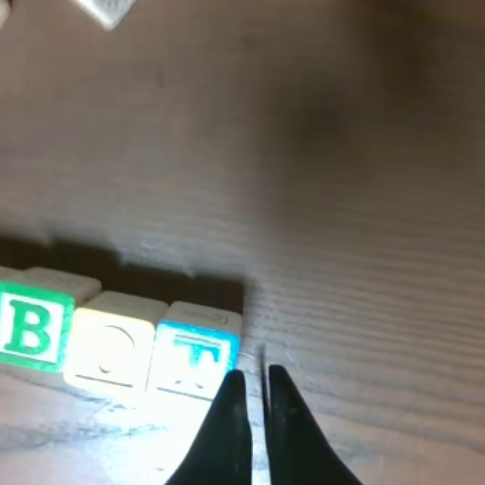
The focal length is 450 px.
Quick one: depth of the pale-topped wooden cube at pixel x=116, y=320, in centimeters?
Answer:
About 15.9cm.
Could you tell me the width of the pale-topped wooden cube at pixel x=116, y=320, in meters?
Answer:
About 0.030m across.
